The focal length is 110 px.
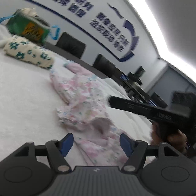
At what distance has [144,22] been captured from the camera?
2.65 m

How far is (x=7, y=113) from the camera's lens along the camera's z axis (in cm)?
12.8

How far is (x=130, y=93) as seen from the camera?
1.07 metres

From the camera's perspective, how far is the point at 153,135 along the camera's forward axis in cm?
20.1

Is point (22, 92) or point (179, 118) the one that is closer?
point (179, 118)

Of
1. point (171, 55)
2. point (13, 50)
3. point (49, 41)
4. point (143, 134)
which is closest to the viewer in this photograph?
point (13, 50)

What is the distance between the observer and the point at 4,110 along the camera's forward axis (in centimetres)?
12.7

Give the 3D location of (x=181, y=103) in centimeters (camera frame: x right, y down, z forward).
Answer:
(18.2, 0.7, 19.4)

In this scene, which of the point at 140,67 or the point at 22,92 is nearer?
the point at 22,92

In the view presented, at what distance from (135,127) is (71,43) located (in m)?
1.59

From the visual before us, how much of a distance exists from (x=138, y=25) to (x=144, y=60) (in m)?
1.47

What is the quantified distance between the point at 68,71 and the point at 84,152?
0.41 metres

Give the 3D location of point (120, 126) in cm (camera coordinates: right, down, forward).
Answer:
(8.2, 10.1, 38.6)

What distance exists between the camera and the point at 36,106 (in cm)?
19.0

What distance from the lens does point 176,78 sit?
3652 millimetres

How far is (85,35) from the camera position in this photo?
247.3 centimetres

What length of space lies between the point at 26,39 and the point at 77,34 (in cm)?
250.3

